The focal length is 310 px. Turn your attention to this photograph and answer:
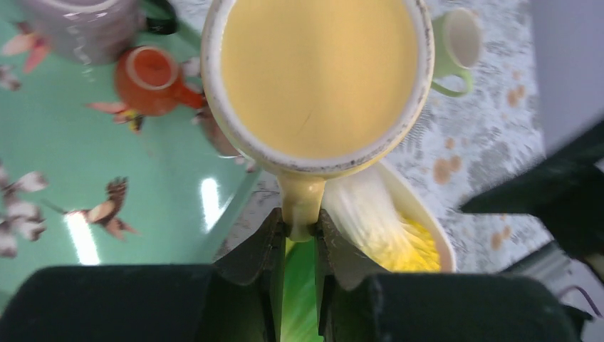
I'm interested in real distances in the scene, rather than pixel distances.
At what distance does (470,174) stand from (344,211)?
1.193 ft

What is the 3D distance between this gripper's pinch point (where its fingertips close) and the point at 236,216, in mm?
207

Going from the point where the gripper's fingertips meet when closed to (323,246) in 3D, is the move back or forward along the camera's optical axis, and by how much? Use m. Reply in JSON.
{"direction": "back", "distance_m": 0.055}

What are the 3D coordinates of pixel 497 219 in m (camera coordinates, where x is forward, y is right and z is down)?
(0.619, 0.395, 0.091)

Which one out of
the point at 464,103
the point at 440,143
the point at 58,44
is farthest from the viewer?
the point at 464,103

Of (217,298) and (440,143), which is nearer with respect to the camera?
(217,298)

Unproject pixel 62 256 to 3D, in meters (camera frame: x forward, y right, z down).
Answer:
(0.277, -0.221, 0.075)

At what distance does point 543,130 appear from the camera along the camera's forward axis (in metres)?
0.72

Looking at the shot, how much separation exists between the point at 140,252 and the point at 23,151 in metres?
0.14

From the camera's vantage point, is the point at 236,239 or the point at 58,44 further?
the point at 236,239

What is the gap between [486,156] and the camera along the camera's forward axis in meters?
0.60

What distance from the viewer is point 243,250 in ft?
0.30

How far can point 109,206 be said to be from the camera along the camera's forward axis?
11.61 inches

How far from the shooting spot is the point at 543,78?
749mm

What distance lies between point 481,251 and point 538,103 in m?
0.39

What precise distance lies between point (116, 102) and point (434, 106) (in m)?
0.47

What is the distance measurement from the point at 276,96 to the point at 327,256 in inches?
1.95

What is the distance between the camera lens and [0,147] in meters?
0.26

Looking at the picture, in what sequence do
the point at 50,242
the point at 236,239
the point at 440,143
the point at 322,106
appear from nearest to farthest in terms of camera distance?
the point at 322,106, the point at 50,242, the point at 236,239, the point at 440,143

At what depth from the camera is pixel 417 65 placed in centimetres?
9.5

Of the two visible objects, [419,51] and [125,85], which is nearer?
[419,51]

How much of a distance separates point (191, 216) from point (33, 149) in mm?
151

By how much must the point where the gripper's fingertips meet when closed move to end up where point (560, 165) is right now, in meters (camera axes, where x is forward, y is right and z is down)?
(0.032, 0.156, -0.024)

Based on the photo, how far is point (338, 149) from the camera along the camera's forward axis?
0.09 meters

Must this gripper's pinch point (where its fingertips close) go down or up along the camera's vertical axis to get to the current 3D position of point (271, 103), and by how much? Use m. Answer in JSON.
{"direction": "up", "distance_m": 0.040}

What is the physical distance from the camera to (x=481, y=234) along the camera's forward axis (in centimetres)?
59.3

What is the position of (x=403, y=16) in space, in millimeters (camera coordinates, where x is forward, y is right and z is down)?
(94, 31, -49)
